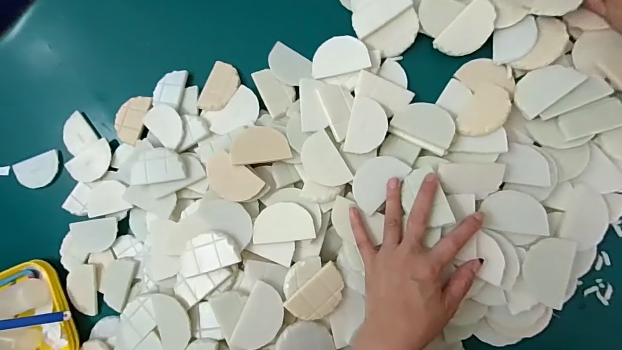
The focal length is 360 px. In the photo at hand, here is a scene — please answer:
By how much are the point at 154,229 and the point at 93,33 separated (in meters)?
0.299

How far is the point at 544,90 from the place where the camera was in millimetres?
401

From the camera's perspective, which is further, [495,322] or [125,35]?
[125,35]

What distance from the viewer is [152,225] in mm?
433

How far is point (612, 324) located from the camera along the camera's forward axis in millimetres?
408

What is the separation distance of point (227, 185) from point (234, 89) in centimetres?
12.8

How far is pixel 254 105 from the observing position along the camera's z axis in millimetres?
440

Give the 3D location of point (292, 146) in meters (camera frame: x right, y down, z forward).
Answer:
(-0.023, -0.033, 0.419)

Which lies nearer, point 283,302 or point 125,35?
point 283,302

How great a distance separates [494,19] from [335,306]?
362 mm

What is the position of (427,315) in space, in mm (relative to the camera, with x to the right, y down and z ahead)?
(103, 125, 326)

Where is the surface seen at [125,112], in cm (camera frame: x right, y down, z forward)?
(-25.0, -8.5, 47.2)

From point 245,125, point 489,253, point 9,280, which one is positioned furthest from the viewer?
point 9,280

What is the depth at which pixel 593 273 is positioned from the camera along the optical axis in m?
0.408

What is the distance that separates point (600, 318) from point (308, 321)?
31.7 cm

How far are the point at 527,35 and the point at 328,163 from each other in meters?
0.263

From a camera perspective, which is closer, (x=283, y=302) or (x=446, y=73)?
(x=283, y=302)

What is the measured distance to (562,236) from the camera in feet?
1.287

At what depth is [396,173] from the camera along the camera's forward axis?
401 mm

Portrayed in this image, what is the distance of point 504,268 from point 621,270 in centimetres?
14.9

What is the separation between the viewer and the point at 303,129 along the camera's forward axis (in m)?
0.422

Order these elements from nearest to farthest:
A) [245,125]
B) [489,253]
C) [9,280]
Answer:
[489,253], [245,125], [9,280]

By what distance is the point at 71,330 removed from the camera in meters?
0.455
